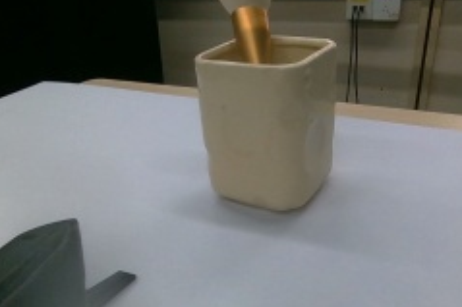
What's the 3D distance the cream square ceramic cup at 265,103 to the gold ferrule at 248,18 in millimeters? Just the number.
83
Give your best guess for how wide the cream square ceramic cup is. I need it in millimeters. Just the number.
95
